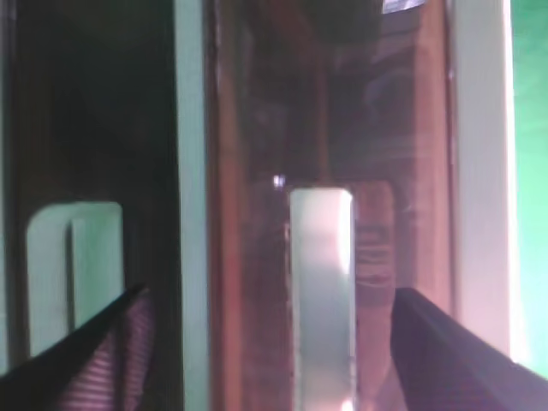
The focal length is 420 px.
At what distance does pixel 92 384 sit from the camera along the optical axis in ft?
0.25

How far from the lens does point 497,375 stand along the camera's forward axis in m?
0.07

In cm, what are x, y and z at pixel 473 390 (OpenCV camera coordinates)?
(3.4, 3.5, 7.3)

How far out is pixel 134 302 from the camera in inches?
3.93

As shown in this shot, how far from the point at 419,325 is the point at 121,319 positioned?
0.217 ft

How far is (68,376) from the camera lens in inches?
2.80

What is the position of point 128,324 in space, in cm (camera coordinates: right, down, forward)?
(-3.3, 3.0, 9.3)

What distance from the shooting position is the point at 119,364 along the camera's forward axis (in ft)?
0.29

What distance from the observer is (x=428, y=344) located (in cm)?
9.1

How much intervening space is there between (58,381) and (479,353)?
7.6cm

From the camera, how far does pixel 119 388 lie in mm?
90

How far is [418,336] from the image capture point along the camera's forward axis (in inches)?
3.79

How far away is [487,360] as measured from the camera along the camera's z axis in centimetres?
8.0

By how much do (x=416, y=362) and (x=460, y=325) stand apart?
0.01 meters

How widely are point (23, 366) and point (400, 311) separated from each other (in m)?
0.08

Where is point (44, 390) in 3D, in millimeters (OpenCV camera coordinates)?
(-36, 31, 66)
